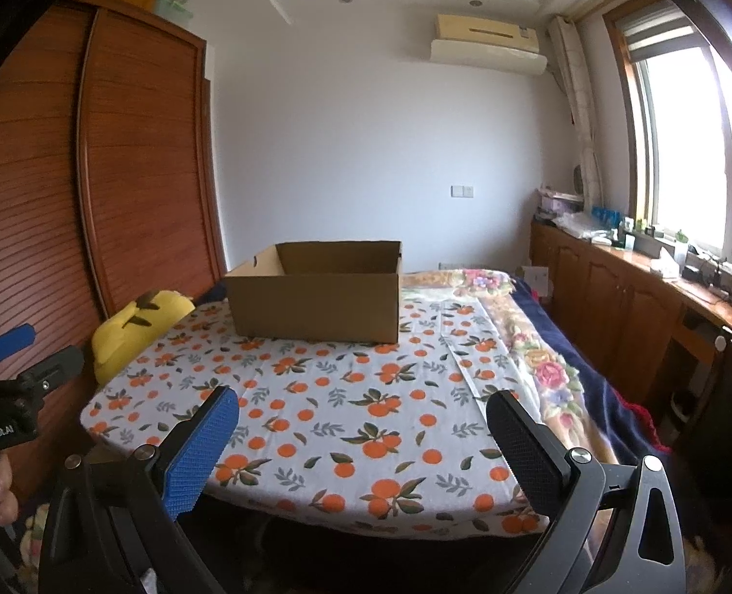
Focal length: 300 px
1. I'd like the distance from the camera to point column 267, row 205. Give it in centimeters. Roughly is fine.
Around 221 centimeters
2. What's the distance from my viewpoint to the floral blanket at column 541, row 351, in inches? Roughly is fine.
Around 33 inches
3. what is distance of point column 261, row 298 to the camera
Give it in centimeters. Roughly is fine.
Around 48 centimeters
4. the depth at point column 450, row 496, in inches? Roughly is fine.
Around 9 inches
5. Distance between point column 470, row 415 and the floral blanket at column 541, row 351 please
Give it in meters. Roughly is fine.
Around 0.68 meters
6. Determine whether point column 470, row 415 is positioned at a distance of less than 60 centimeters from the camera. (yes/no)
Yes
